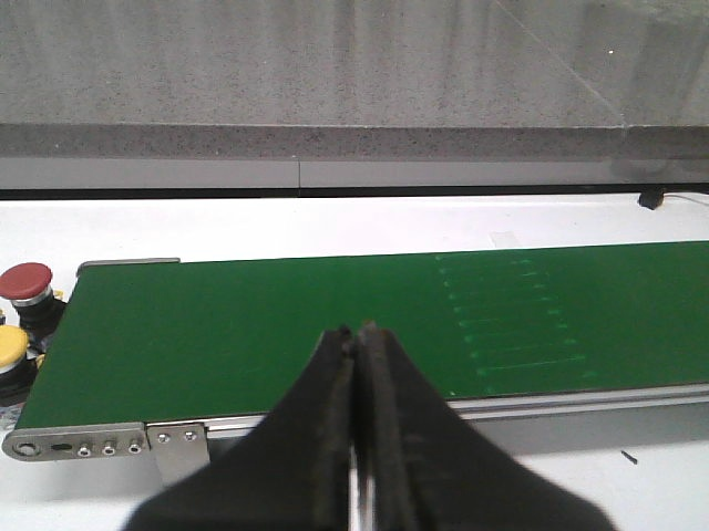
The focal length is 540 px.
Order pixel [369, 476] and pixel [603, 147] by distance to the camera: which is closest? Pixel [369, 476] is closer.
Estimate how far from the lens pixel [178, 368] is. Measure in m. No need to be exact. It's about 0.36 metres away.
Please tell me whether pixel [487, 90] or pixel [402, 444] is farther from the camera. Probably pixel [487, 90].
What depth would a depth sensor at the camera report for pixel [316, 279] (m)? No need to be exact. Roughly 0.43 metres.
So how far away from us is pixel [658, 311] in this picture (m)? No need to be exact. I'd say 0.42 metres.
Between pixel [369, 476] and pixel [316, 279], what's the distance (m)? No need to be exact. About 0.34 metres apart.
